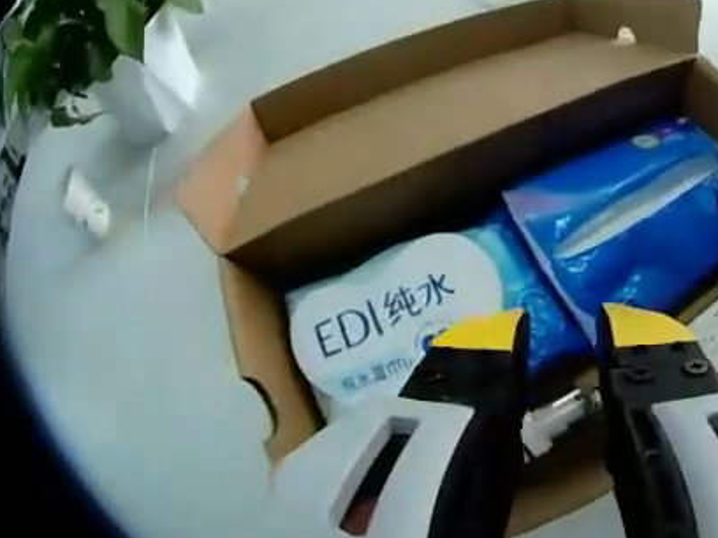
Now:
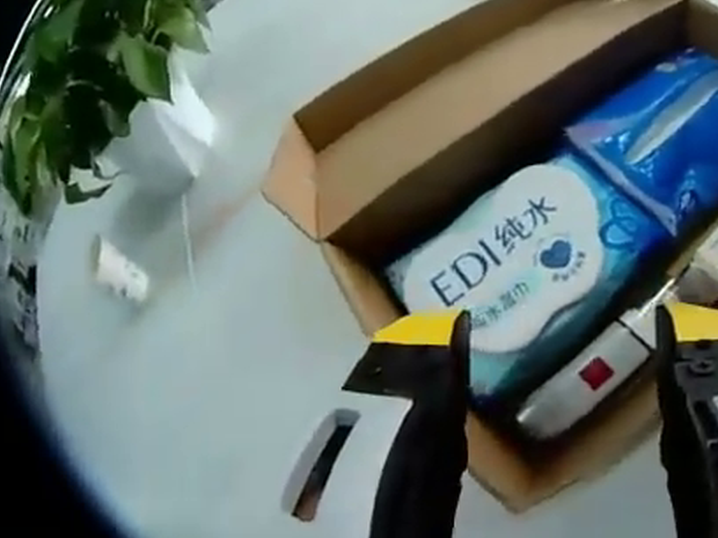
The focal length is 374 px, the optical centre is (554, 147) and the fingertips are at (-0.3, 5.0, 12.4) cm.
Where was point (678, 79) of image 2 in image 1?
[653, 161]
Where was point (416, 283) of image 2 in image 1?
[302, 323]
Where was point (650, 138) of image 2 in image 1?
[596, 228]
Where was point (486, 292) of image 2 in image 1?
[361, 358]
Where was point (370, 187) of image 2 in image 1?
[276, 212]
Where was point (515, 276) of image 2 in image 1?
[392, 351]
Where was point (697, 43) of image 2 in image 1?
[693, 113]
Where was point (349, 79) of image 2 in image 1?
[303, 80]
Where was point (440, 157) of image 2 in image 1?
[362, 194]
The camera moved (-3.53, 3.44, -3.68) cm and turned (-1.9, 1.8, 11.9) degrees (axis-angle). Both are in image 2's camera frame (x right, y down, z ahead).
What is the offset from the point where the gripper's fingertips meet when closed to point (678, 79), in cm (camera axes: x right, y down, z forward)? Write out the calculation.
In image 1: (653, 161)
Lens distortion: small
Corrected for the turn = (653, 161) rotated by (1.9, -1.8, -11.9) degrees = (640, 129)
Disparity in y = 129 − 79 = 50 px
Pixels from centre = 129 − 147 = -18 px
Depth = (focal length × move down − pixels from centre × move ahead) ÷ disparity = (374 × 3.44 − (-18) × (-3.68)) ÷ 50 = (1286.56 − 66.24) ÷ 50 = 1220.32 ÷ 50 = 24.4 cm
Right of the camera ≈ 8.5 cm
Down from the camera ≈ -4.6 cm
Offset = (right, down, depth) − fingertips = (8.5, -4.6, 24.4) − (-0.3, 5.0, 12.4) = (8.8, -9.6, 12.0) cm
Is that point where the fingertips would close? no
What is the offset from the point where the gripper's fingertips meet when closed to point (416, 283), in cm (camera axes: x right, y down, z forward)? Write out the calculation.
In image 1: (302, 323)
Lens distortion: too large to triangulate
Depth by eye ≈ 17.0 cm
Right of the camera ≈ -7.0 cm
Down from the camera ≈ 6.9 cm
Offset = (right, down, depth) − fingertips = (-7.0, 6.9, 17.0) − (-0.3, 5.0, 12.4) = (-6.7, 1.9, 4.6) cm
Is that point where the fingertips would close? no
